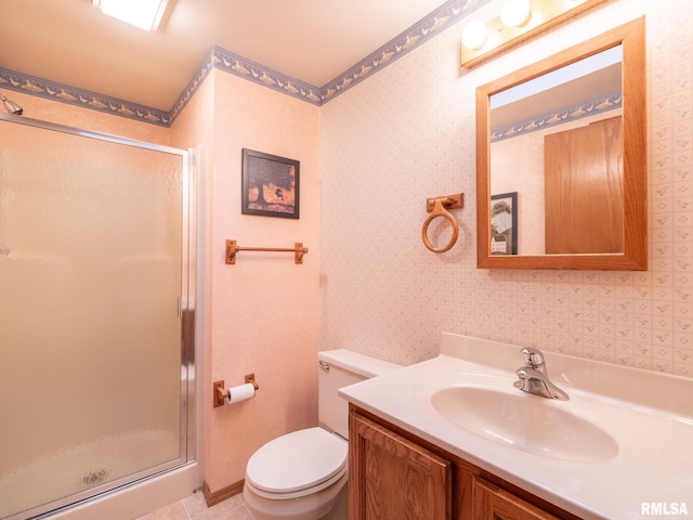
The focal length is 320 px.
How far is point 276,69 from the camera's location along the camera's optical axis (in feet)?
5.97

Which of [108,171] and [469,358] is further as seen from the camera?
[108,171]

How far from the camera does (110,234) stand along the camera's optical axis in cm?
161

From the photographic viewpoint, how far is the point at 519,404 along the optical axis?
37.6 inches

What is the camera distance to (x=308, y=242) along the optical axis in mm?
1976

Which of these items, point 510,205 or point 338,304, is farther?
point 338,304

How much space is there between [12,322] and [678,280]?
2.46 metres

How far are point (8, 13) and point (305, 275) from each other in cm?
182

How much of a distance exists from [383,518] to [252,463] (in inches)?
25.0

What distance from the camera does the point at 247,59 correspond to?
1.71 metres

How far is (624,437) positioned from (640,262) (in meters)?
0.45

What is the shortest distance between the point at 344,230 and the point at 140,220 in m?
1.08

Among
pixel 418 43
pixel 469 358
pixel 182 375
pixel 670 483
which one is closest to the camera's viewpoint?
pixel 670 483

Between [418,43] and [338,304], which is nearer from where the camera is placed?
[418,43]

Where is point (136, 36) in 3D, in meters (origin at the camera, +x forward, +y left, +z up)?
(1.57, 1.03, 1.10)

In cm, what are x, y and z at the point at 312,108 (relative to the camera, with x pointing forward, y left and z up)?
(200, 21, 95)

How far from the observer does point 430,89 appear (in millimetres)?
1396

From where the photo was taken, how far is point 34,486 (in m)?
1.44

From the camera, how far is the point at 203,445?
5.53ft

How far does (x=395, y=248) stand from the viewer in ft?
5.02

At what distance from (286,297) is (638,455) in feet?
5.10

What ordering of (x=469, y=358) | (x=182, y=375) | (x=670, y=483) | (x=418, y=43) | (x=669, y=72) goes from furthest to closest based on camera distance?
(x=182, y=375) → (x=418, y=43) → (x=469, y=358) → (x=669, y=72) → (x=670, y=483)

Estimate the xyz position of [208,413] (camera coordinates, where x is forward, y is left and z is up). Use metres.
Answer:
(1.63, 0.71, -0.79)
